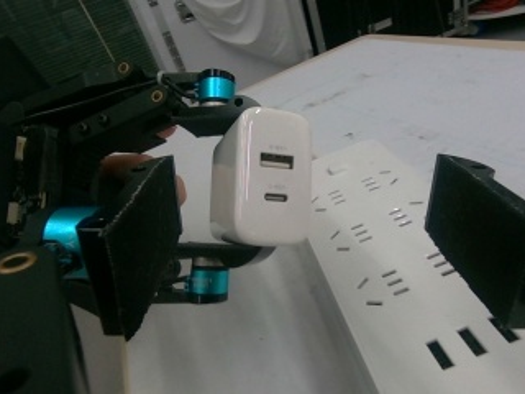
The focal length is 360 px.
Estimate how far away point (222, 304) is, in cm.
24.1
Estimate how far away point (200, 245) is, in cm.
13.4
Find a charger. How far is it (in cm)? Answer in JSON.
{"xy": [261, 153], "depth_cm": 12.4}
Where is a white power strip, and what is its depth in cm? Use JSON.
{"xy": [430, 343], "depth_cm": 14.8}
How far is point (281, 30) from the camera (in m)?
1.738
